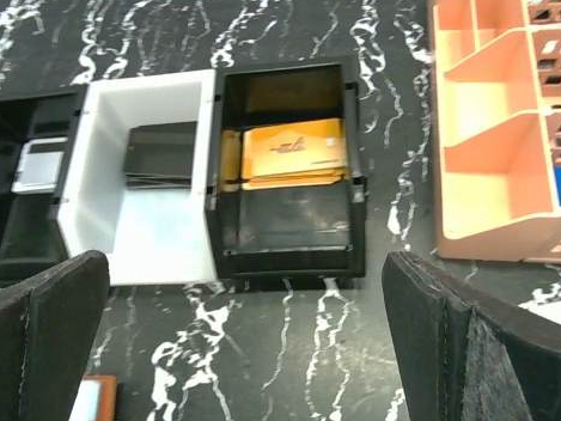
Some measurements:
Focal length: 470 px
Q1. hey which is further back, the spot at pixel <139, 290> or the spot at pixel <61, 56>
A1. The spot at pixel <61, 56>.

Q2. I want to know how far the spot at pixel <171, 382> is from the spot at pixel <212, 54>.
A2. 35.0 cm.

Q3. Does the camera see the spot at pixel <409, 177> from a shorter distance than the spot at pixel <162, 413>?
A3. No.

